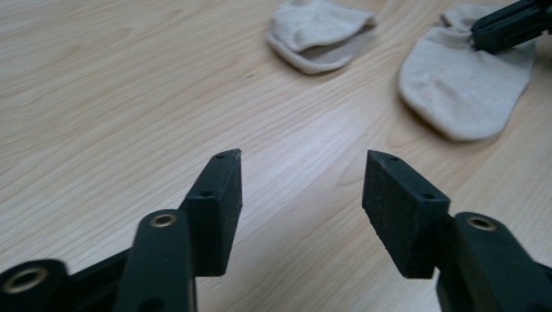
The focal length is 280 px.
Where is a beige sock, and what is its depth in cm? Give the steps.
Position in the image: (462, 83)
Opposite edges: (424, 36), (515, 104)
Size in pixels = √((515 - 424)² + (104 - 36)²) = 114 px
Physical size ≈ 9.2 cm
Distance = focal length · physical size / size in pixels = 280 · 9.2 / 114 = 22.6 cm
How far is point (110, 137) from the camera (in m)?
0.179
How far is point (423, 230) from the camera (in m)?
0.071
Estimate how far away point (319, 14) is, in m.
0.228
